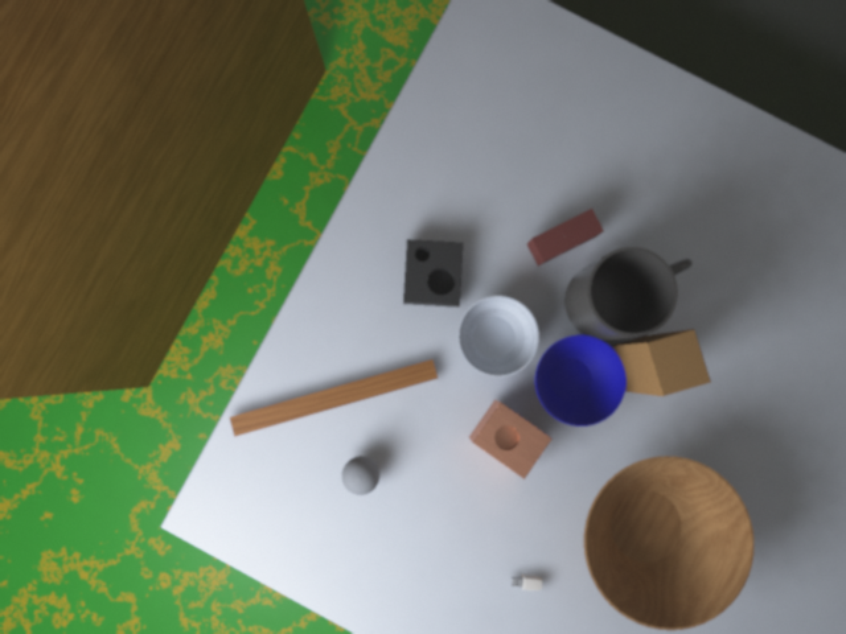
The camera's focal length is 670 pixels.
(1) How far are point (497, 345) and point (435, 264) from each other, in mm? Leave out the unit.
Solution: 110
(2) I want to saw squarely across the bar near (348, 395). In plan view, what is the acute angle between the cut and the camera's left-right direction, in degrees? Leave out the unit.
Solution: 71
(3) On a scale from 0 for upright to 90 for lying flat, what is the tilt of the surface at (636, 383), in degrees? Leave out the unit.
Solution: 0
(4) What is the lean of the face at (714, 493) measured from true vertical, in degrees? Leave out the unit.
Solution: 32
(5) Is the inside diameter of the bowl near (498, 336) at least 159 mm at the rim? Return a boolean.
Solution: False
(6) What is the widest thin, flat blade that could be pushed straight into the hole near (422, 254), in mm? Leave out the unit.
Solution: 16
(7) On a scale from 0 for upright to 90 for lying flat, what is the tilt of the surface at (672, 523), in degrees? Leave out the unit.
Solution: 90
